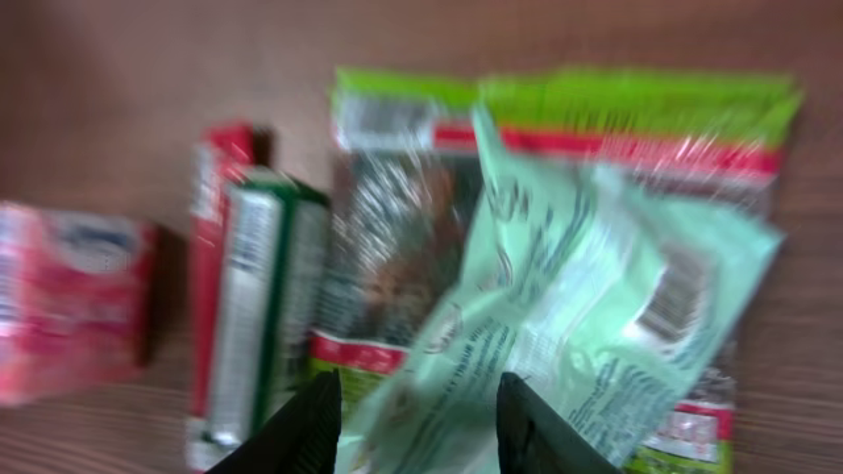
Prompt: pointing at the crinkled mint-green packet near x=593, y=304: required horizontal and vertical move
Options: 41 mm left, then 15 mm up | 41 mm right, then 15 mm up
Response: 41 mm right, then 15 mm up

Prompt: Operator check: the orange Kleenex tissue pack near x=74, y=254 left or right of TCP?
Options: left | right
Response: left

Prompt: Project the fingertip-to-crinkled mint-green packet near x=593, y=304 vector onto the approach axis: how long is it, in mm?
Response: 12 mm

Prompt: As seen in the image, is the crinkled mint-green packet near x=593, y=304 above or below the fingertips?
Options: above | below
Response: above

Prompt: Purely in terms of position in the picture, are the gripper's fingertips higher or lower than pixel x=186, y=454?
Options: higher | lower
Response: higher

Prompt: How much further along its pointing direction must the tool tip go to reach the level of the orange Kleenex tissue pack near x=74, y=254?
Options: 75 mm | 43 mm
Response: 75 mm

